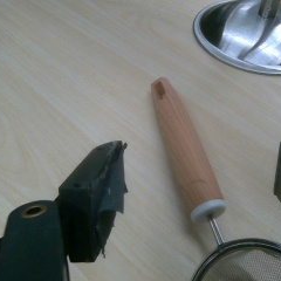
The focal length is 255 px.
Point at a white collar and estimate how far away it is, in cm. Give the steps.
Position in the image: (207, 210)
Endpoints: (190, 217), (225, 204)
Size in the image = √((225 − 190)² + (217 − 204)²) = 37 px
Real size ≈ 2.1 cm
Distance = focal length × real size ÷ size in the image = 255 × 2.1 ÷ 37 = 14.5 cm
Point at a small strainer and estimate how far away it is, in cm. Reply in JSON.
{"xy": [186, 145], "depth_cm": 16.7}
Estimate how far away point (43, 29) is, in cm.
26.4
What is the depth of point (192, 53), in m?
0.248
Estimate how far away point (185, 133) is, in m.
0.174
